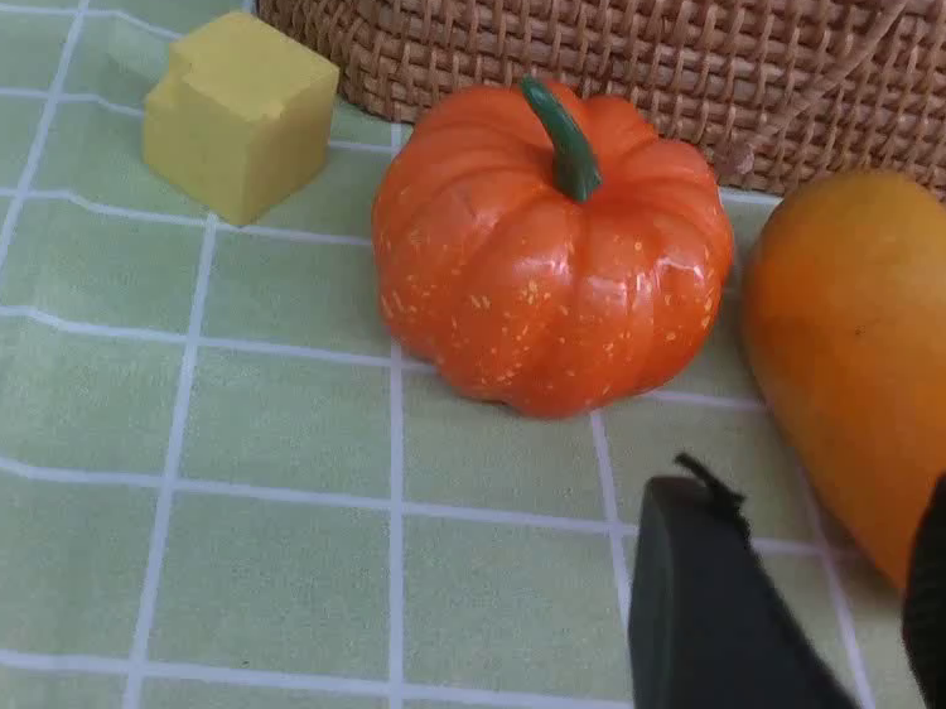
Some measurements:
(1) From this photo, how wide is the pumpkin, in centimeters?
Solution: About 7.8 cm.
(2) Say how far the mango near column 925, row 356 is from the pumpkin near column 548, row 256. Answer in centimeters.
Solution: About 7.8 cm.
